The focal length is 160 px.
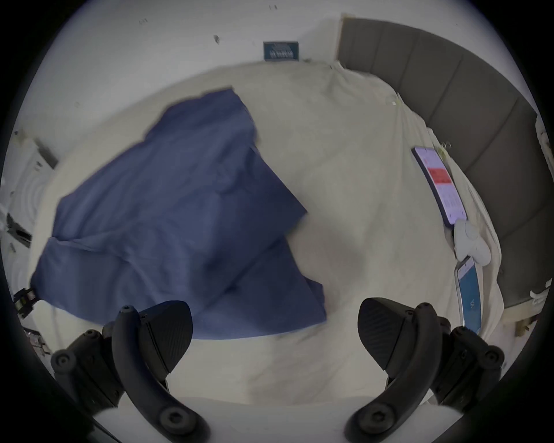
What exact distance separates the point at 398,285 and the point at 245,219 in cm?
18.6

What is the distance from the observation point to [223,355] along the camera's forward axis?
11.9cm

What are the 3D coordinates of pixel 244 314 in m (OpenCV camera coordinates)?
(-0.031, 0.087, 0.138)

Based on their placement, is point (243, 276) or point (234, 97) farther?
point (234, 97)

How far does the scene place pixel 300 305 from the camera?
0.140 metres

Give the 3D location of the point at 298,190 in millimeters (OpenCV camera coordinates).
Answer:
(25, -37, 189)

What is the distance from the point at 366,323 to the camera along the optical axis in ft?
0.245

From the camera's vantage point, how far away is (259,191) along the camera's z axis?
186 mm

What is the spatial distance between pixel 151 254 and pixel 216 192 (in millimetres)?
115

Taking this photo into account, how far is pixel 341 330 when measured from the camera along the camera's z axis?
12.8cm

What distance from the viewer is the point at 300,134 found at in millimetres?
231

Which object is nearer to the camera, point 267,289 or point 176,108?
point 267,289

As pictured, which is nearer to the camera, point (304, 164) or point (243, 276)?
point (243, 276)

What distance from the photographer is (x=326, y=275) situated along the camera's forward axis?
151 millimetres

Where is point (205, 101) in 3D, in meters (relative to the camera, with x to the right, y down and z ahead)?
(-0.159, -0.267, 0.278)

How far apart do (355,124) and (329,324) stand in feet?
1.021

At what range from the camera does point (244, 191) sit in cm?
18.7

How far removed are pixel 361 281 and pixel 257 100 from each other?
0.373m

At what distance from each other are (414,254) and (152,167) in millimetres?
408

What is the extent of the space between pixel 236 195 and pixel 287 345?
0.558 feet

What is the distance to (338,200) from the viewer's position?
0.598ft

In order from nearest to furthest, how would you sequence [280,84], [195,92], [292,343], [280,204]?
[292,343], [280,204], [280,84], [195,92]

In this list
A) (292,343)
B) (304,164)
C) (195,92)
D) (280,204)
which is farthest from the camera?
(195,92)
